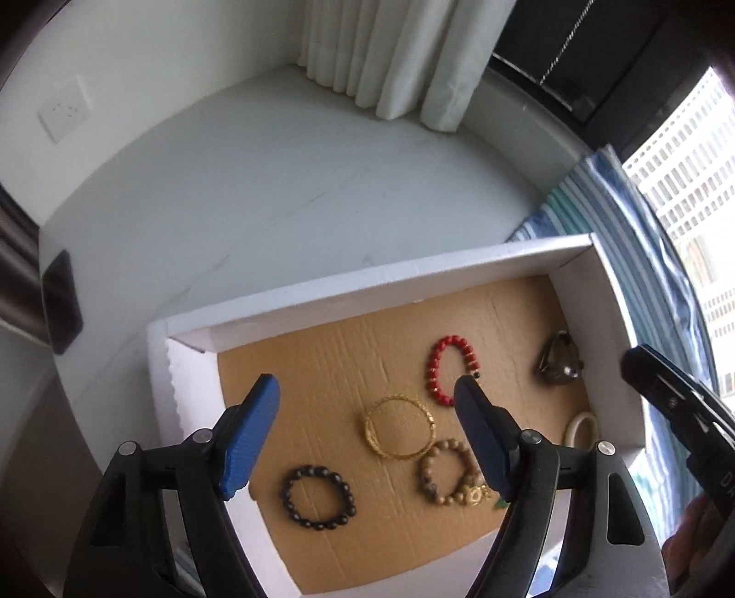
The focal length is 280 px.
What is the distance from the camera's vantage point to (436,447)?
9.93 inches

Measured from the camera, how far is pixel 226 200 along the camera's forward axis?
316mm

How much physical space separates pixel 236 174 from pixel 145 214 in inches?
5.71

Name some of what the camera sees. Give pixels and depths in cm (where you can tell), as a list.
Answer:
- red bracelet [448,375]
- box [367,294]: 21.8 cm
- dark bracelet [319,497]
- gold bangle [398,434]

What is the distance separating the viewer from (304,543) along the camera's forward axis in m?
0.20

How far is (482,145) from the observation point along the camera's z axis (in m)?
0.43

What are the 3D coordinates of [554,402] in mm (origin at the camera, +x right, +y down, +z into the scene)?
(244, 126, 291)

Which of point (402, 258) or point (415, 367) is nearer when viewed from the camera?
point (415, 367)

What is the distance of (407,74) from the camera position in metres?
0.33

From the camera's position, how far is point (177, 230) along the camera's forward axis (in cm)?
29.3

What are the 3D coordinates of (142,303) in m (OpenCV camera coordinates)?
(-0.260, -0.001, 0.257)

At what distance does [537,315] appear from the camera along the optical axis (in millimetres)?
327

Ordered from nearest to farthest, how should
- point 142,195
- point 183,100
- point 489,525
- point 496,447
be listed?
point 496,447
point 489,525
point 142,195
point 183,100

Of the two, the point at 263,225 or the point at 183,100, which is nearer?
the point at 263,225

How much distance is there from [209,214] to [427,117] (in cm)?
38.3

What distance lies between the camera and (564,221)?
37.8cm

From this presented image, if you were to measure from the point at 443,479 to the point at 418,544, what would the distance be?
8.2cm

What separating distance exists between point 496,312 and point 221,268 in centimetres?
32.4
